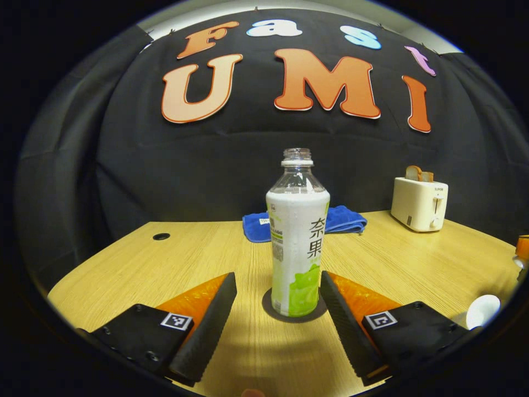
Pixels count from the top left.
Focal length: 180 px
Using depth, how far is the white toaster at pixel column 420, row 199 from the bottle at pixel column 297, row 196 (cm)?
They're about 47.3 centimetres apart.

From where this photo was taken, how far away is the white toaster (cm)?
Around 39.6 centimetres.

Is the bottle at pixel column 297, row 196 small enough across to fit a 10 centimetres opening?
yes

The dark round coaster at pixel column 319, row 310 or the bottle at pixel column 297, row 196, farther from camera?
the dark round coaster

